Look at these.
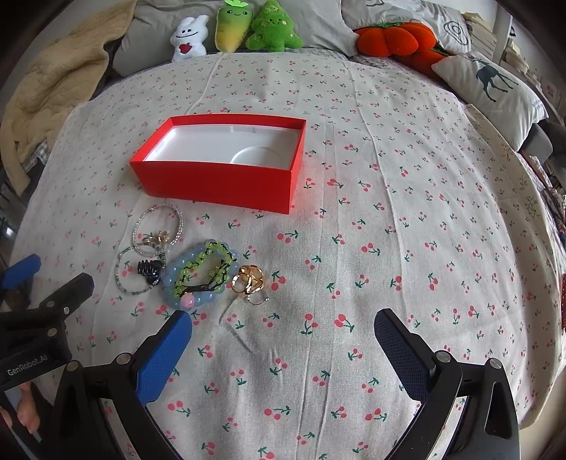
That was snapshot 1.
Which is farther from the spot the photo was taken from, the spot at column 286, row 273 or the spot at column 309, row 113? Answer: The spot at column 309, row 113 is deeper.
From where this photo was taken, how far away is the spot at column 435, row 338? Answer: It's roughly 153 mm from the lens.
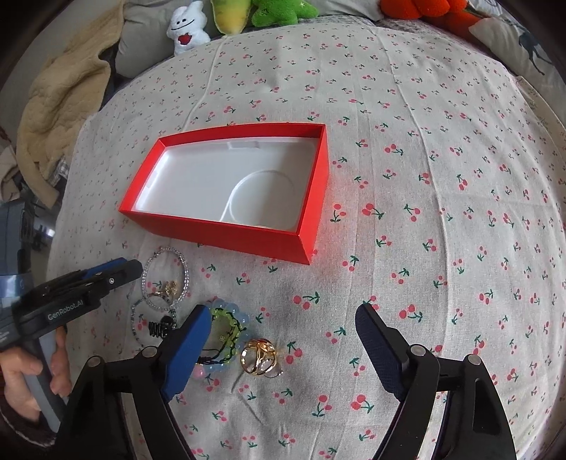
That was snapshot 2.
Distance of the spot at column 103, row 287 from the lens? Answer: 130 mm.
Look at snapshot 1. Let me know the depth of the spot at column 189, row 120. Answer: Estimated at 219 mm.
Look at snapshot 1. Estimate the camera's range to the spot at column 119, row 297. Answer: It's 164 mm away.
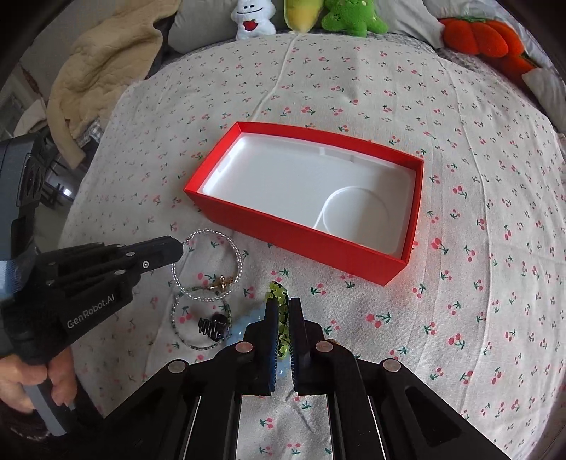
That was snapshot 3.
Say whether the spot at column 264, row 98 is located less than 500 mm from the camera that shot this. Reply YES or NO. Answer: YES
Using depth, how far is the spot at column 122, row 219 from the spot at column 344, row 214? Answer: 285 mm or so.
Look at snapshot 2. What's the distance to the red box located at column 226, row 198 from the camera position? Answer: Estimated at 160 mm.
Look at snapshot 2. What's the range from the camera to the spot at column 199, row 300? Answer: That's 175 mm.
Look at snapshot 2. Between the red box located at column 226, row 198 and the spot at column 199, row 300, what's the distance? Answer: Approximately 89 mm.
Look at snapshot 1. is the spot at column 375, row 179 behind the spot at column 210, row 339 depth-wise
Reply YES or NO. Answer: YES
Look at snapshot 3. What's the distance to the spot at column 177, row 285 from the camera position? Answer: That's 194 mm.
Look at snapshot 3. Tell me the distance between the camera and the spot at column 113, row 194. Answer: Around 270 mm.
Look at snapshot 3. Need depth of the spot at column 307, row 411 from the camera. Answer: Roughly 134 mm from the viewpoint.
